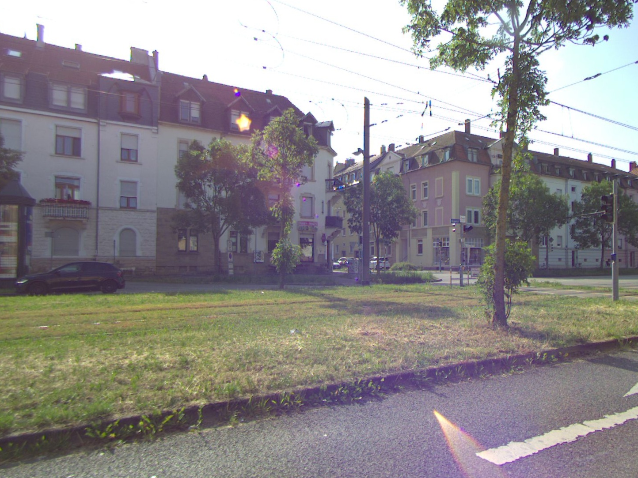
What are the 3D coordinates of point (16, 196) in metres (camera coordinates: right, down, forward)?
(-14.62, -1.95, 21.78)

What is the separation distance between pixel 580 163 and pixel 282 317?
224ft

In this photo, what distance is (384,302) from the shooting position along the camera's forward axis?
38.2 ft

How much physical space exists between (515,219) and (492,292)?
42.1m

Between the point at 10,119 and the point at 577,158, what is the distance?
74159 millimetres

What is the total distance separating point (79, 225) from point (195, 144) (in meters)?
11.1

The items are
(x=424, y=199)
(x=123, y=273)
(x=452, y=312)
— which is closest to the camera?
(x=452, y=312)

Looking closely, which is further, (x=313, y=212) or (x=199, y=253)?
(x=313, y=212)

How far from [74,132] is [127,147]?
3557 millimetres

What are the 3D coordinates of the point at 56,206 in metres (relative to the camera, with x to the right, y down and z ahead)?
(-18.28, -2.19, 31.27)

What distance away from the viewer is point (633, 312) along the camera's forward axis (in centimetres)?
935

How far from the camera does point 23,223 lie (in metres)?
22.2

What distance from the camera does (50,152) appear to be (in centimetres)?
3201

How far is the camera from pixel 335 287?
640 inches

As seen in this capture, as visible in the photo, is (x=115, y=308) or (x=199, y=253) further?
(x=199, y=253)

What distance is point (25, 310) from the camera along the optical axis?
32.4 feet

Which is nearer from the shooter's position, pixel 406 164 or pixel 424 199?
pixel 424 199

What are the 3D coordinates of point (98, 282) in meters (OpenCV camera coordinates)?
(-9.48, 1.81, 19.15)

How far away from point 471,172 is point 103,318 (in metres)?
49.0

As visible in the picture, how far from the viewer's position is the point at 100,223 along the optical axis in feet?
109

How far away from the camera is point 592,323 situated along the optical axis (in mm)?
7626

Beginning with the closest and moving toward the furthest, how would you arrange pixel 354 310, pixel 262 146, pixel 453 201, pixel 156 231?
1. pixel 354 310
2. pixel 262 146
3. pixel 156 231
4. pixel 453 201

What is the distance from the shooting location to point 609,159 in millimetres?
72732
